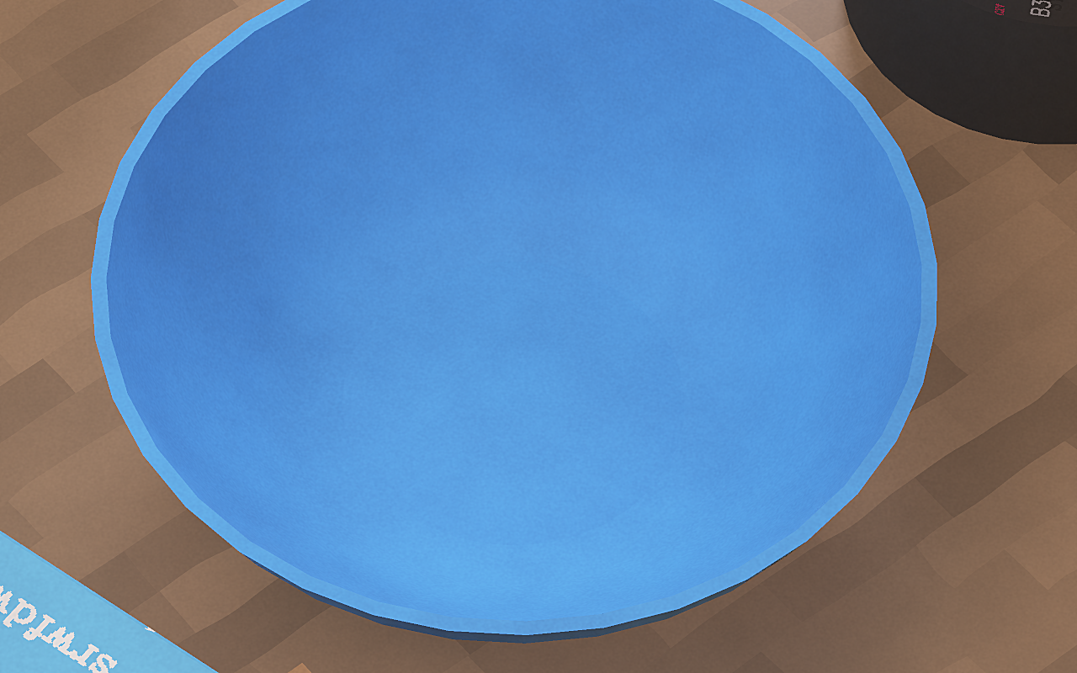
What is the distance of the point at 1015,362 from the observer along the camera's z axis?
90.7 centimetres

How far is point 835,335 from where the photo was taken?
34.73 inches

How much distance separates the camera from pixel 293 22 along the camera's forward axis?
2.940 feet

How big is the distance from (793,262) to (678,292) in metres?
0.03

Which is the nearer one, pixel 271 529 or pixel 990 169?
pixel 271 529

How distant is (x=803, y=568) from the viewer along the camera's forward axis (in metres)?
0.88

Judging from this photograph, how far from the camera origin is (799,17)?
0.96 m

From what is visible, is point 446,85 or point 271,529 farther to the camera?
point 446,85

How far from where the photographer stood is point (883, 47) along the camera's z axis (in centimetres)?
94.3

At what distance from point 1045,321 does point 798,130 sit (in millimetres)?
67

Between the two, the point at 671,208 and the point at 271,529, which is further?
the point at 671,208

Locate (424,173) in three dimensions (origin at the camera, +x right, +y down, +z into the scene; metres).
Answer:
(-0.024, -0.034, 0.917)

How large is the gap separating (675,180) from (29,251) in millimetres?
135

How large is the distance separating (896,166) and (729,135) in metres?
0.05

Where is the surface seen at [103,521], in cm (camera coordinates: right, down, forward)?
(-8.7, 3.7, 88.2)

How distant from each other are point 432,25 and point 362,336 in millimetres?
66

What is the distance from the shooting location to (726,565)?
84.7 cm

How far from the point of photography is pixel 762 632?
869 mm

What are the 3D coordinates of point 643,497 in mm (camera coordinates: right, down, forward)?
(21, 32, 882)

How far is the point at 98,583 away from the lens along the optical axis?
874mm

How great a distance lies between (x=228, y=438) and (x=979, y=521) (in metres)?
0.15
